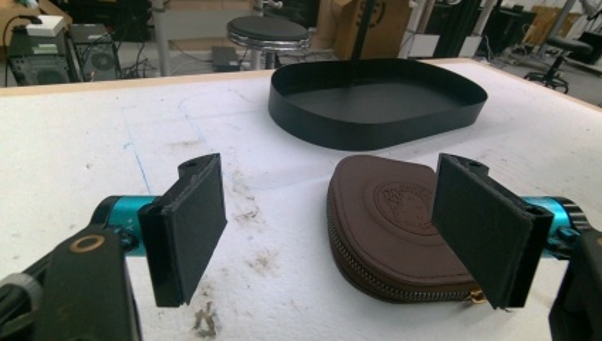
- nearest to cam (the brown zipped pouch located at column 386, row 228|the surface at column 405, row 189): brown zipped pouch located at column 386, row 228
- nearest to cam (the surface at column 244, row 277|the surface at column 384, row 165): surface at column 244, row 277
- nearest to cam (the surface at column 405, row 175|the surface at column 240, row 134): surface at column 405, row 175
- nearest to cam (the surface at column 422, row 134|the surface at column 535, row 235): surface at column 535, row 235
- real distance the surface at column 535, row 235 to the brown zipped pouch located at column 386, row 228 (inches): 4.3
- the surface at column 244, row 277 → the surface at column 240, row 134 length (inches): 6.0
